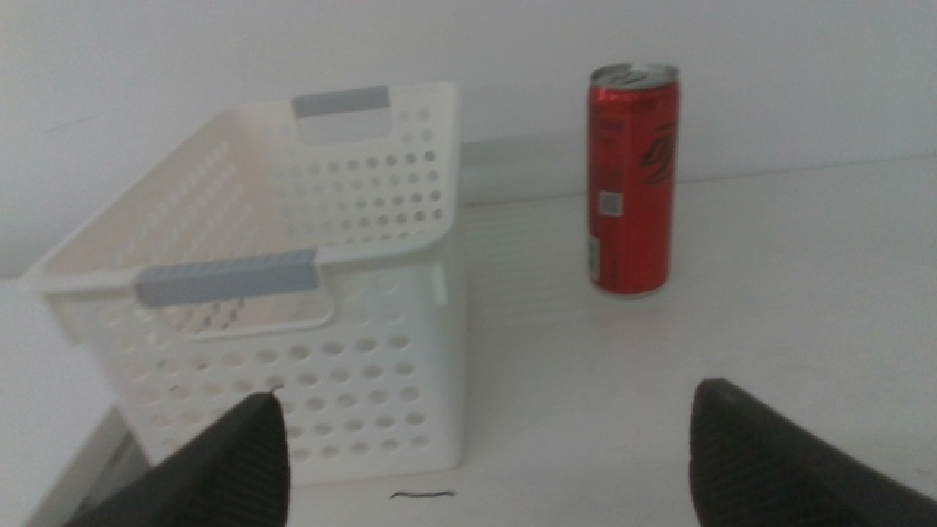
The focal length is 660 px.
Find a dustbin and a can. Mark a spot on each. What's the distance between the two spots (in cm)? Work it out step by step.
Dustbin: pixel (366, 337), depth ~ 27.2 cm
Can: pixel (633, 179), depth ~ 40.9 cm
Gap in the image plane ~ 16.5 cm
Depth gap = 40.9 - 27.2 = 13.7 cm
Distance = sqrt(gap in the image plane**2 + depth gap**2) = sqrt(16.5**2 + 13.7**2) = 21.4 cm
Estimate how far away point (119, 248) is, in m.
0.333
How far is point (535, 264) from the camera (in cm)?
52.9
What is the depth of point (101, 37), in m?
0.548
